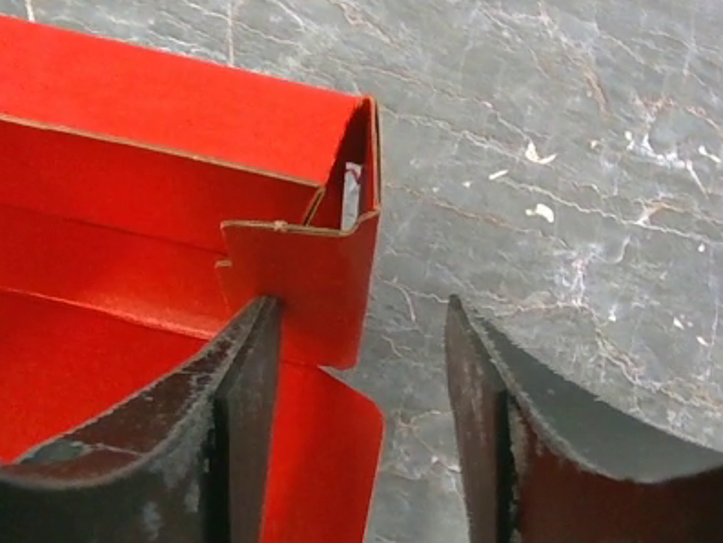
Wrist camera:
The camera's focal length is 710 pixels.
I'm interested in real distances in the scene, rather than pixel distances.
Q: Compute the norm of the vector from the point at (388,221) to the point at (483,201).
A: The distance is about 1.5 inches.
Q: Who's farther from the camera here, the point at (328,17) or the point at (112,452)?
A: The point at (328,17) is farther.
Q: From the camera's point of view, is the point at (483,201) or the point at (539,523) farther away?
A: The point at (483,201), it's more distant.
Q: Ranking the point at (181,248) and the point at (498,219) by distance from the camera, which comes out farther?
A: That would be the point at (498,219).
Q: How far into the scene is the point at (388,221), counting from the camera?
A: The depth is 10.6 inches.
